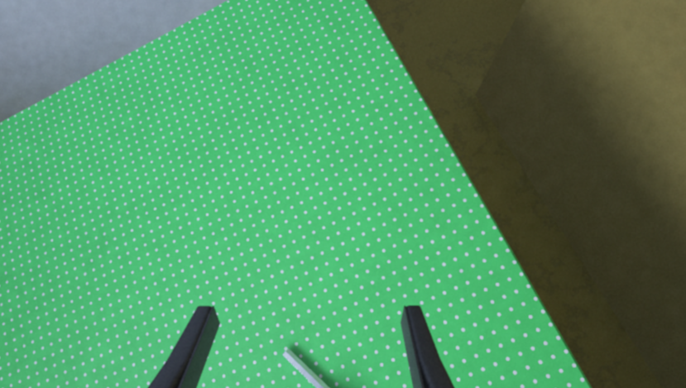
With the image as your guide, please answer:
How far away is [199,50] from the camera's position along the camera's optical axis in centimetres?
29.9

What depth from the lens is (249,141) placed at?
0.883 ft

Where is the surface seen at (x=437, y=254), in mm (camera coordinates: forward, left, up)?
(223, -73, -46)

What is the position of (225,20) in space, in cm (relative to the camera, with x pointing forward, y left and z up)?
(30.1, 12.0, 17.9)

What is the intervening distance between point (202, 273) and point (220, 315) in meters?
0.039

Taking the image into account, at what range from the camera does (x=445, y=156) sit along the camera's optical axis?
0.776 feet

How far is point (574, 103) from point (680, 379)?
0.611 m

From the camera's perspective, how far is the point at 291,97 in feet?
0.889

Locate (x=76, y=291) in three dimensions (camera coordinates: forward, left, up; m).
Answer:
(0.269, 0.244, -0.090)

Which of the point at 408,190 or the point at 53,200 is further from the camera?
the point at 53,200

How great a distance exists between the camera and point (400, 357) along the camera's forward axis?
8.40 inches

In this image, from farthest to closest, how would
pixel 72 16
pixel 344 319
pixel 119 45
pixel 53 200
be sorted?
pixel 119 45 → pixel 72 16 → pixel 53 200 → pixel 344 319

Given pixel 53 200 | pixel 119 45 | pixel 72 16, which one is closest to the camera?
pixel 53 200

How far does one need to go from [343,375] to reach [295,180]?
15.7cm

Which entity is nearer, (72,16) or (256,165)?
(256,165)

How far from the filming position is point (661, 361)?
0.623 meters

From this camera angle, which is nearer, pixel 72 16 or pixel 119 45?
pixel 72 16

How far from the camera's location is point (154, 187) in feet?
0.908

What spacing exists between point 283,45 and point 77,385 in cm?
35.3

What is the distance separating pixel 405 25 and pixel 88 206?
38.53 inches

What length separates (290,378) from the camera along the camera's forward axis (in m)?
0.223

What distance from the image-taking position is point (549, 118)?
24.22 inches

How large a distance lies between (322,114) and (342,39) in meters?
0.077
